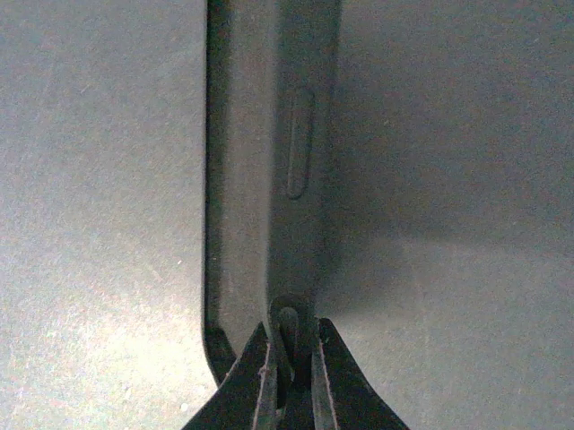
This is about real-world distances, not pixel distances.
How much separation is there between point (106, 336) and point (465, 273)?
0.16 metres

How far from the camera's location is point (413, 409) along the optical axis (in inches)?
5.29

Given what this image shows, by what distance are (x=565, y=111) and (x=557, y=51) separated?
1.8 centimetres

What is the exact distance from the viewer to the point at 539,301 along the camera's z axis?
117mm

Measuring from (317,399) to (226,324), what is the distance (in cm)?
8.0

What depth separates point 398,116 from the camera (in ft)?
0.39

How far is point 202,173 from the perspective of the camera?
14.0 centimetres

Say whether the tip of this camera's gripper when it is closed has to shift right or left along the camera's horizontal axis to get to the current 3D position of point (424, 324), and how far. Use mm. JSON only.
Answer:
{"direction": "right", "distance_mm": 49}

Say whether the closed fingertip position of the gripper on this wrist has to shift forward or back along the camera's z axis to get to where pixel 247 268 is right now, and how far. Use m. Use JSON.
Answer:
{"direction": "forward", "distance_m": 0.044}

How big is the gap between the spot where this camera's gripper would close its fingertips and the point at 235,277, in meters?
0.05

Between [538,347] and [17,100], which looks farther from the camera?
[17,100]

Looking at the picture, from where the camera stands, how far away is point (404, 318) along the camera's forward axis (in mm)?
130

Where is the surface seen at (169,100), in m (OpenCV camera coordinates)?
(-0.045, -0.046, 0.139)

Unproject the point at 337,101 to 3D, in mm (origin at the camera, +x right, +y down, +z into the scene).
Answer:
(19, -40, 123)

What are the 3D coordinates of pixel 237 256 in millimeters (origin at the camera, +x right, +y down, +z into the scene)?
(-18, 16, 141)

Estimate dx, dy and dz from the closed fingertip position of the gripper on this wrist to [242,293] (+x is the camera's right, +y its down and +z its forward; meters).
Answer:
(-0.019, -0.002, 0.046)

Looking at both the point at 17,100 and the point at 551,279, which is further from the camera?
the point at 17,100

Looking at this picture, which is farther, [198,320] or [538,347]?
[198,320]

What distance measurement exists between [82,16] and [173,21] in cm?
4.2

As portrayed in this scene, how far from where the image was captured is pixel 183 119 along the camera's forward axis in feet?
0.45

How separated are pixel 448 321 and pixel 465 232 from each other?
33 mm

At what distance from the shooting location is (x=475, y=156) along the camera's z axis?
0.12 metres

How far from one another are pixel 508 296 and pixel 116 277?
0.16 m

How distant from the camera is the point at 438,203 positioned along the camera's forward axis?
0.12 metres

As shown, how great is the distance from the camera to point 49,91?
152mm
